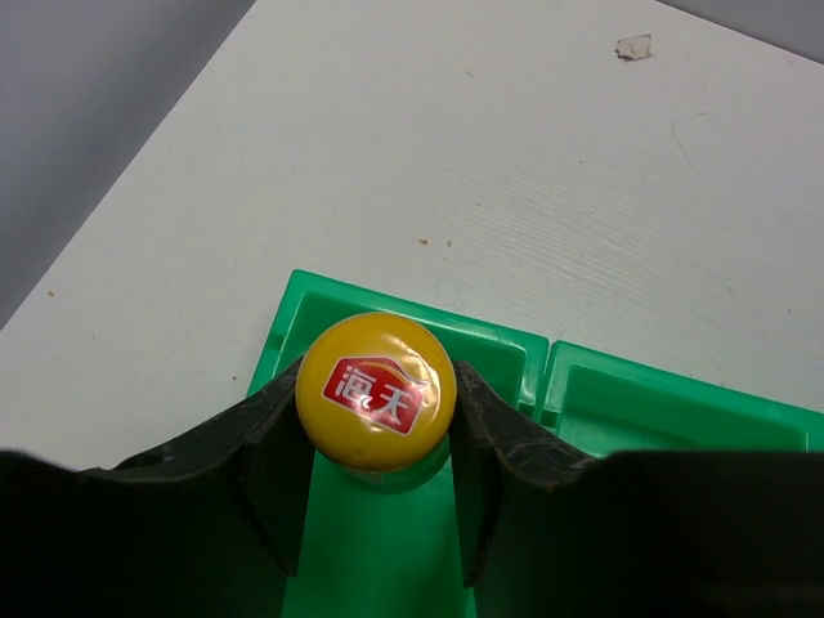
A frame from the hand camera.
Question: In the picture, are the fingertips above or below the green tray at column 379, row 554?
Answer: Above

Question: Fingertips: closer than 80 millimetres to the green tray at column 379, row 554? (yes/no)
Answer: No

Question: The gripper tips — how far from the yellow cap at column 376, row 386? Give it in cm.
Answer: 4.8 centimetres

